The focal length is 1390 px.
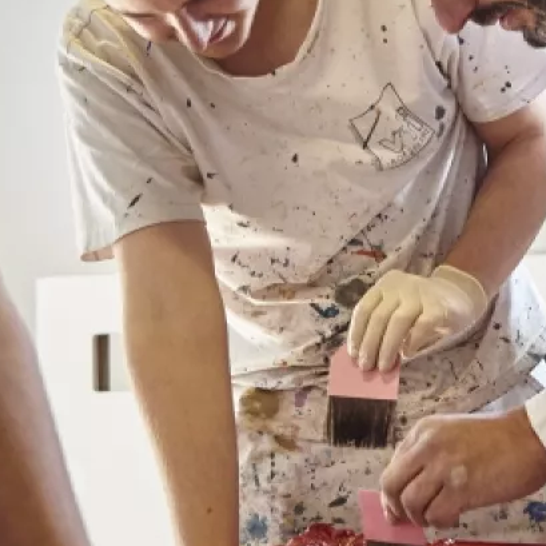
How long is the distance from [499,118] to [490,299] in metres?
0.19

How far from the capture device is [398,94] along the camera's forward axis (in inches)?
55.3

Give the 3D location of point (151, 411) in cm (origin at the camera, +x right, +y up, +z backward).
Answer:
(-12, -14, -144)

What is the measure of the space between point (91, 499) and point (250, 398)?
25.4 inches

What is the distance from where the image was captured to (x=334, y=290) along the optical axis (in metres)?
1.44

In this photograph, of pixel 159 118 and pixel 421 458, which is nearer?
pixel 421 458

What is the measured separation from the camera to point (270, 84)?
4.60ft

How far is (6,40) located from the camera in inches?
86.5

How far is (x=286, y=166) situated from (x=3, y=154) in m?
0.89

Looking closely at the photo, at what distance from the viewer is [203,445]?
140cm

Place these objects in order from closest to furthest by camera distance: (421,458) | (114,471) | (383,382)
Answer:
(421,458)
(383,382)
(114,471)

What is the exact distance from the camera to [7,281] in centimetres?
217

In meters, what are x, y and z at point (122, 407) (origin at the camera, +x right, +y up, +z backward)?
(-0.22, -0.19, -2.05)

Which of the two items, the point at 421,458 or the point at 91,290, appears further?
the point at 91,290

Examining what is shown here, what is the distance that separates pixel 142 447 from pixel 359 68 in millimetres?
822

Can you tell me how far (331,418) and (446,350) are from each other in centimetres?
14

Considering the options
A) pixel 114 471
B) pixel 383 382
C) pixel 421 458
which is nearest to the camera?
pixel 421 458

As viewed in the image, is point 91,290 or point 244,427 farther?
point 91,290

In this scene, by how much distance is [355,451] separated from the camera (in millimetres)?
1392

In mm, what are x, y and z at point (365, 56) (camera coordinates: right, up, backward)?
(94, 221, -1411)

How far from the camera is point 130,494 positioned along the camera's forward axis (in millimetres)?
2045

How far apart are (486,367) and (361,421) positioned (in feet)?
0.50

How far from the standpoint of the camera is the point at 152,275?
143cm
